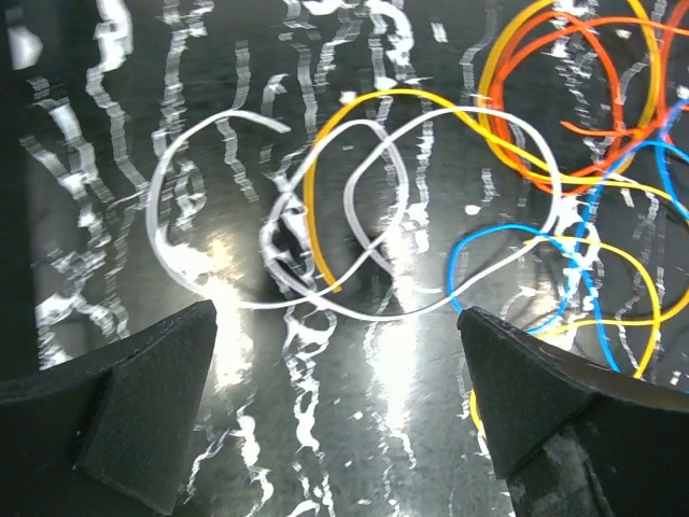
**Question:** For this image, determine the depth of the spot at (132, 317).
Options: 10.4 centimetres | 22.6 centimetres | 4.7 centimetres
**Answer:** 22.6 centimetres

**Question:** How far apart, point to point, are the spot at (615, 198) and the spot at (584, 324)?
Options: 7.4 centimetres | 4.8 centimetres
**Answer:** 7.4 centimetres

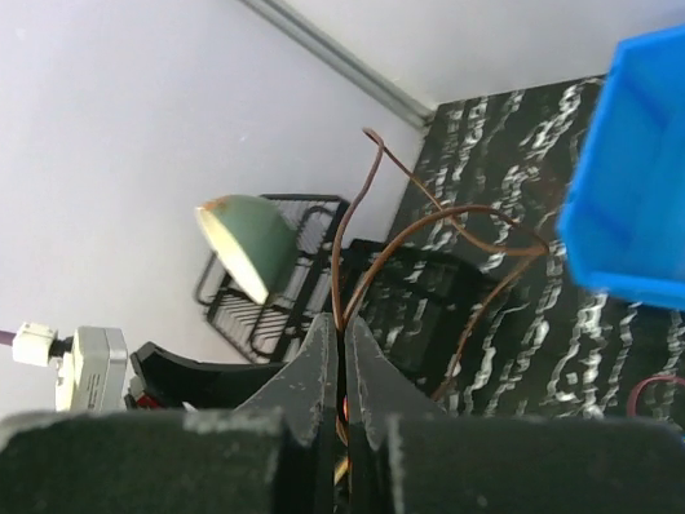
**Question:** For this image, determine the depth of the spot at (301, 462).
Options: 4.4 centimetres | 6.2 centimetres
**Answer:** 4.4 centimetres

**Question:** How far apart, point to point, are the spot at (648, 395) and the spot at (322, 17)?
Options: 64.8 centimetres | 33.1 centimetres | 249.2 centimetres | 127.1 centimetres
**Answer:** 64.8 centimetres

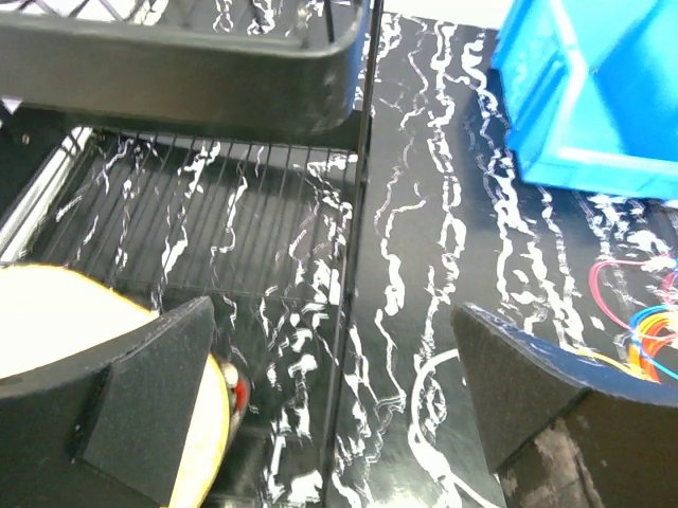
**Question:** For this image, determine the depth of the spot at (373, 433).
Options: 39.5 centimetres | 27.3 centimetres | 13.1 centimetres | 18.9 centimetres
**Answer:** 27.3 centimetres

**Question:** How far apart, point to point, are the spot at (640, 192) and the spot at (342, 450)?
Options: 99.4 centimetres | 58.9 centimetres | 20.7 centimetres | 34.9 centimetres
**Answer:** 34.9 centimetres

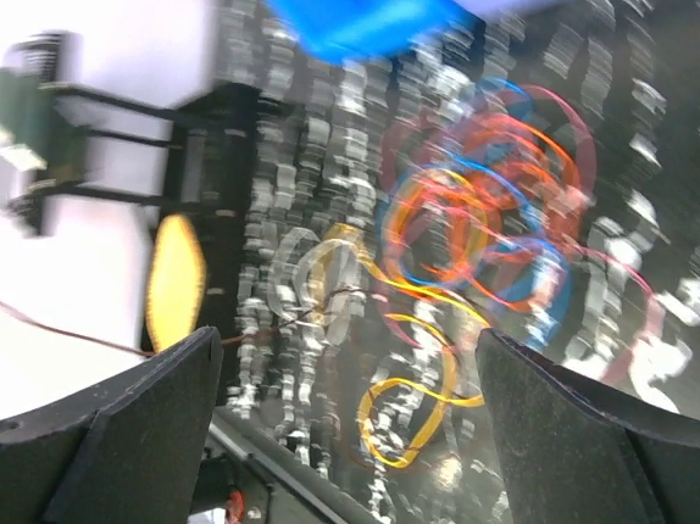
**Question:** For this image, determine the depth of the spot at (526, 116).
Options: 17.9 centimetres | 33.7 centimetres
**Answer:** 33.7 centimetres

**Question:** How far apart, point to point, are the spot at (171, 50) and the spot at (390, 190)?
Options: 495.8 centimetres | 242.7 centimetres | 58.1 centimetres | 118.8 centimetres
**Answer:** 58.1 centimetres

